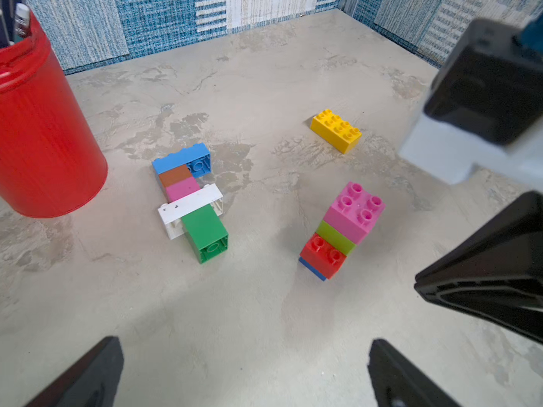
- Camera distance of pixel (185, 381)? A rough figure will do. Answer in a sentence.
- Its depth is about 201mm.
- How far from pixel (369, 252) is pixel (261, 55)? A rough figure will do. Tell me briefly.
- About 394mm.
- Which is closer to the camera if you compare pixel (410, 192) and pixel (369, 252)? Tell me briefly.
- Looks like pixel (369, 252).
